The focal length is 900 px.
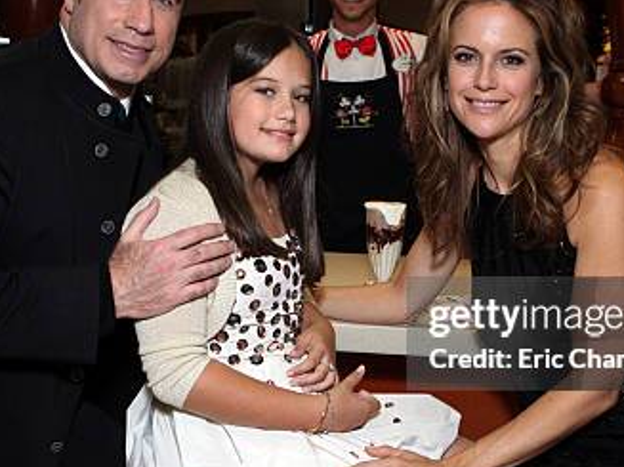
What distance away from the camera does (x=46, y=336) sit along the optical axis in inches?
55.1

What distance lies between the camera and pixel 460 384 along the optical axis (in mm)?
2026

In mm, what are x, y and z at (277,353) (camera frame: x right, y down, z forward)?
(-59, 206, 1563)

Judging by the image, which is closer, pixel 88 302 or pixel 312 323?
pixel 88 302

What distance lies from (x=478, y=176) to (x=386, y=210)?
32cm

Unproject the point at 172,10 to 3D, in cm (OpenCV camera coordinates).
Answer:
(-25, -40, 163)

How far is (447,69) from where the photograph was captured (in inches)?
66.3

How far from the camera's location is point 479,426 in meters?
2.11

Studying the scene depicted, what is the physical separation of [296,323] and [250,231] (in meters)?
0.22

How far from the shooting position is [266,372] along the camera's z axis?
1530 mm

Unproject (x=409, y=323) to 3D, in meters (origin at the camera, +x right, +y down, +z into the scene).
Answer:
(0.21, 0.19, 1.92)

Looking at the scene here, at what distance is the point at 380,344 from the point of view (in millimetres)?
1895

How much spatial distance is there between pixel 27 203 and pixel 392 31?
1937 mm

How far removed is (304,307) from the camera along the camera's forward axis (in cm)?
178

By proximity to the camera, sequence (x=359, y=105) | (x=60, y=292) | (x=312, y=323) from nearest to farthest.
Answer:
(x=60, y=292)
(x=312, y=323)
(x=359, y=105)

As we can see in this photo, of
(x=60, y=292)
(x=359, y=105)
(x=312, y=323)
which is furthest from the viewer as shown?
(x=359, y=105)

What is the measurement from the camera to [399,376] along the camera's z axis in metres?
2.10

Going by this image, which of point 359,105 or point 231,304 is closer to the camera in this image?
point 231,304

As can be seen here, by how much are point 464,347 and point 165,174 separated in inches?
28.3

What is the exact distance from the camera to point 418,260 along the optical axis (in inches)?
75.8

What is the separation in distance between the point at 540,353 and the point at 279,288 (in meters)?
0.51

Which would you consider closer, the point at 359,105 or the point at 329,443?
the point at 329,443

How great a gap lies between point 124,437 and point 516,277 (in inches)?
31.3
